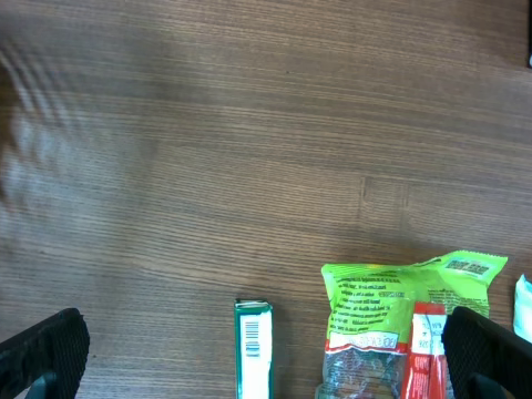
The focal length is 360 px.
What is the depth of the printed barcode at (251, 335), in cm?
22.0
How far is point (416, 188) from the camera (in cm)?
29.1
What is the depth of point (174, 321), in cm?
25.9
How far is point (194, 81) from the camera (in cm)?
28.3
